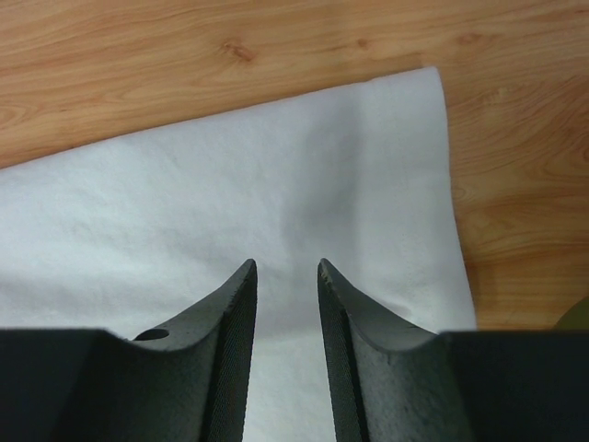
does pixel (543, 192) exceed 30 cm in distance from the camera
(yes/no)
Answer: No.
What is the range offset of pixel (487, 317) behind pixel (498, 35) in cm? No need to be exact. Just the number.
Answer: 3
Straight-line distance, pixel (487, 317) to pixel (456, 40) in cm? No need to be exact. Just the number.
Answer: 13
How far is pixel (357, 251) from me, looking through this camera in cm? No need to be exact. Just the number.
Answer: 18
